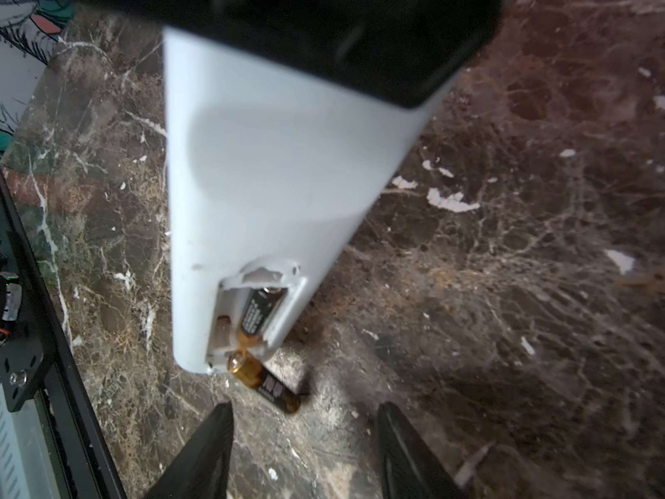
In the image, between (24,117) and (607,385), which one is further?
(24,117)

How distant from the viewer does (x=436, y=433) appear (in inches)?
4.51

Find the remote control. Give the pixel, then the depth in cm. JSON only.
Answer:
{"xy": [273, 173], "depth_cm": 5.4}

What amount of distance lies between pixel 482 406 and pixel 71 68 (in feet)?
1.692

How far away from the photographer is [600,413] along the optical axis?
0.101 meters

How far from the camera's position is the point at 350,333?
0.135m

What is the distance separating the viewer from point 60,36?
0.357m

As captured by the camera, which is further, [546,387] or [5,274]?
[5,274]

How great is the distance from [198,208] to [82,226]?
0.936 feet

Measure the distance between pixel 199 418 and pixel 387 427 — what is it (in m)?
0.129

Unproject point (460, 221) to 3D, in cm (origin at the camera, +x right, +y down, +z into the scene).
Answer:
(5.4, -1.1, 12.8)

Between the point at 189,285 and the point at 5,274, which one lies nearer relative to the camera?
the point at 189,285

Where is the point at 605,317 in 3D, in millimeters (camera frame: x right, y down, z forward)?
(92, 22, 106)

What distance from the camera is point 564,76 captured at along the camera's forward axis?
0.126 m

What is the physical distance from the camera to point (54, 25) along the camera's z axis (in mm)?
384

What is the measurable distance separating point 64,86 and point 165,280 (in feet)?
1.093

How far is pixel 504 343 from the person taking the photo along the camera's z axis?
0.373ft

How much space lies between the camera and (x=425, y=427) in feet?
0.381
